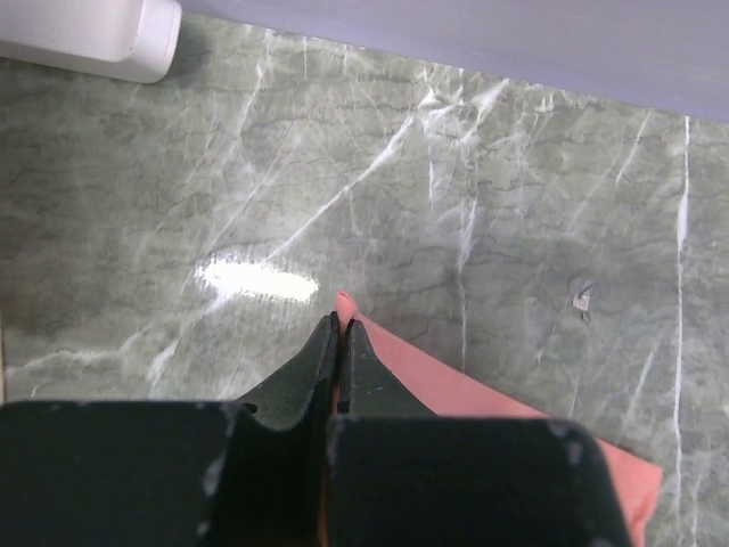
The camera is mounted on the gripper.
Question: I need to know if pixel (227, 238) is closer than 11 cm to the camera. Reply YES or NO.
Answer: NO

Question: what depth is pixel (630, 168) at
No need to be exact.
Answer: 20 cm

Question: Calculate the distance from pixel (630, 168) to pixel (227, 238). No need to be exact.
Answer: 18 cm

